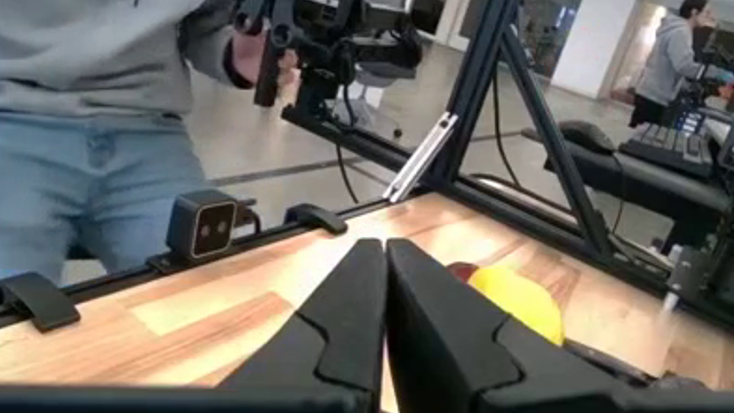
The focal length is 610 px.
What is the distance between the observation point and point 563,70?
16.324 ft

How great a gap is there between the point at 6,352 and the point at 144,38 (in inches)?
16.47

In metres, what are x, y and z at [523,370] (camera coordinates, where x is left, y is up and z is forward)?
(-0.016, -0.016, 0.064)

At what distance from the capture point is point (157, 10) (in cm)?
64.4

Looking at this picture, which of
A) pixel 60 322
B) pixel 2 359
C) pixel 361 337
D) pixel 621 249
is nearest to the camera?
pixel 361 337

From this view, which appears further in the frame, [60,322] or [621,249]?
[621,249]

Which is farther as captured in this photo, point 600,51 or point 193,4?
point 600,51

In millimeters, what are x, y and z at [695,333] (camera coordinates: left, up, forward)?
(-332, -127, 648)

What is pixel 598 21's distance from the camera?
4.74 meters

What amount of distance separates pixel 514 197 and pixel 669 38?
3634mm

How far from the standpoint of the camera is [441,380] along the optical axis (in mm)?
73

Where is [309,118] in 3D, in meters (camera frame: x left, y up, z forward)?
(0.090, 0.136, 0.932)

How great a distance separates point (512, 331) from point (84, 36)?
2.182ft

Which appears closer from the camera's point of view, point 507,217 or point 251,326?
point 251,326

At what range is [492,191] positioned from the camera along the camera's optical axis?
33.52 inches

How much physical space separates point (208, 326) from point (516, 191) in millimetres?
612

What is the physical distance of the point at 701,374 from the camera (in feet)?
1.87

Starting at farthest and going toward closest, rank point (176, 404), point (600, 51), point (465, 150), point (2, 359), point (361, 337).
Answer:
point (600, 51) > point (465, 150) > point (2, 359) > point (361, 337) > point (176, 404)

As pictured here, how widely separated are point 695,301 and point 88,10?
72.3 centimetres

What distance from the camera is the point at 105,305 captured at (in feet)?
1.30

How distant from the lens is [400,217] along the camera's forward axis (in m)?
0.71

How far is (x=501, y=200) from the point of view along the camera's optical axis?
2.742ft

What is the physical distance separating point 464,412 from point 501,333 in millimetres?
11
